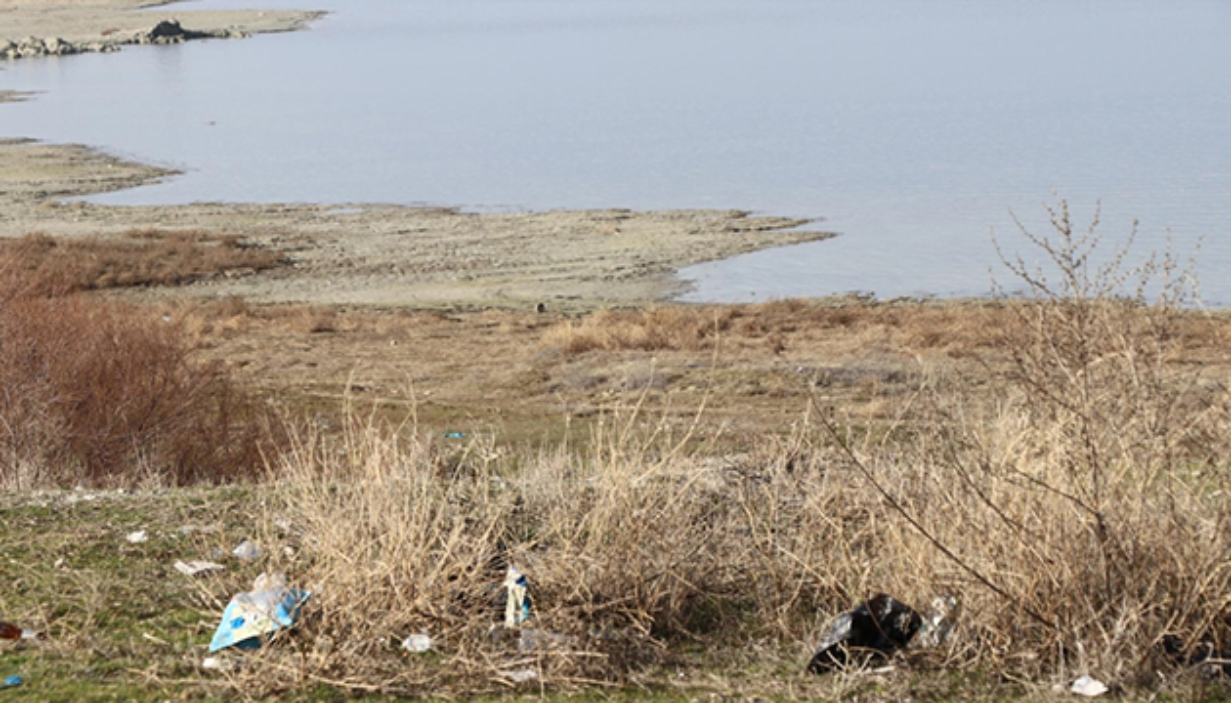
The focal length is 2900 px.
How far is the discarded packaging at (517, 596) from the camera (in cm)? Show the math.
Edge pixels: (517, 566), (516, 628)
True span ≈ 27.6 cm
Span in the image = √((517 - 516)² + (628 - 566)²) = 62 px
Depth = focal length × true span / span in the image = 2900 × 27.6 / 62 = 1291.0 cm
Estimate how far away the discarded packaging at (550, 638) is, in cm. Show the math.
Edge pixels: (517, 640), (576, 640)
True span ≈ 25.2 cm
Span in the image = 576 - 517 = 59 px
Depth = focal length × true span / span in the image = 2900 × 25.2 / 59 = 1238.6 cm
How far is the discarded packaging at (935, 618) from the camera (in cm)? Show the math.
Edge pixels: (948, 593), (930, 648)
True span ≈ 24.5 cm
Span in the image = √((948 - 930)² + (648 - 593)²) = 58 px
Depth = focal length × true span / span in the image = 2900 × 24.5 / 58 = 1225.0 cm
